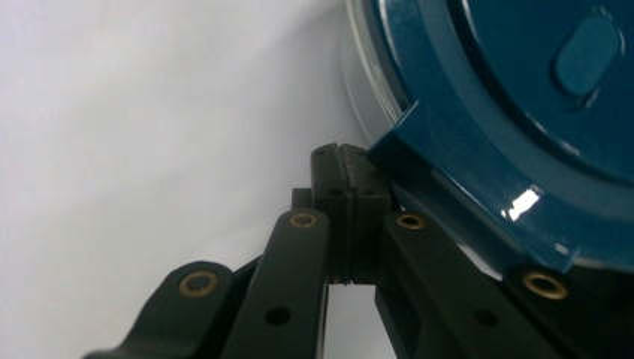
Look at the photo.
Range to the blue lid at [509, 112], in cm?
9.1
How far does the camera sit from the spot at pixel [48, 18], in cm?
11.7
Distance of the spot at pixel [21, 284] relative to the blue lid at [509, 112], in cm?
16.3
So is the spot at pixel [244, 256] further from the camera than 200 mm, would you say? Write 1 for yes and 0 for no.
0
